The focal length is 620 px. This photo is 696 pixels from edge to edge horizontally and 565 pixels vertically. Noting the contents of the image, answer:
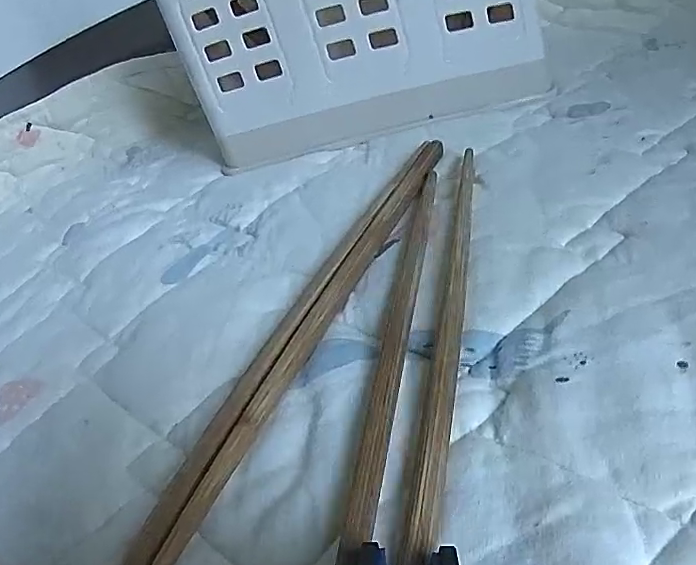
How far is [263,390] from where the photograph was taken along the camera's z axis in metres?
0.177

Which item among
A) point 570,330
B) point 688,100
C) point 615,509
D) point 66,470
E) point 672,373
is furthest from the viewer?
point 688,100

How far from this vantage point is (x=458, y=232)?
0.216 metres

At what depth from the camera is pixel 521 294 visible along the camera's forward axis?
0.183 meters

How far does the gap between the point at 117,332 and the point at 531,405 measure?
0.171 metres

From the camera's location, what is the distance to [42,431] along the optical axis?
0.676 feet

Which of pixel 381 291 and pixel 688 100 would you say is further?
pixel 688 100

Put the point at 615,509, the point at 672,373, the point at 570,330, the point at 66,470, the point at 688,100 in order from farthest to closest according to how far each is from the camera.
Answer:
1. the point at 688,100
2. the point at 66,470
3. the point at 570,330
4. the point at 672,373
5. the point at 615,509

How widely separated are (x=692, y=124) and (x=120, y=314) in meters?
0.272

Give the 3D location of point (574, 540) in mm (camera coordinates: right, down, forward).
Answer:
(47, 52, 113)

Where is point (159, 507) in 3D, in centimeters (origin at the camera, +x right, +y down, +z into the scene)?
(-5.2, 5.8, 15.2)

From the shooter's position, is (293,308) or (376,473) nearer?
(376,473)

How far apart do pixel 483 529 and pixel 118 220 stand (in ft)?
0.971

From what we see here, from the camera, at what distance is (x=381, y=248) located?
0.227 m

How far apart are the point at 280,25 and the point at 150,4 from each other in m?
0.221

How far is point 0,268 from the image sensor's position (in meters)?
0.375

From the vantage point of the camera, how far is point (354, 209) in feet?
0.858

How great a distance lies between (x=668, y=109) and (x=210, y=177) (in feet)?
0.827

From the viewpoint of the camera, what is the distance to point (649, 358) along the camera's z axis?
0.478 feet

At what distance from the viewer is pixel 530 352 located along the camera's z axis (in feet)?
0.529

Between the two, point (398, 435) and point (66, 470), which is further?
point (66, 470)

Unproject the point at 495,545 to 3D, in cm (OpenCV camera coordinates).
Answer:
(3.1, 5.5, 11.8)

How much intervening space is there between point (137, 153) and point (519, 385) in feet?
1.304
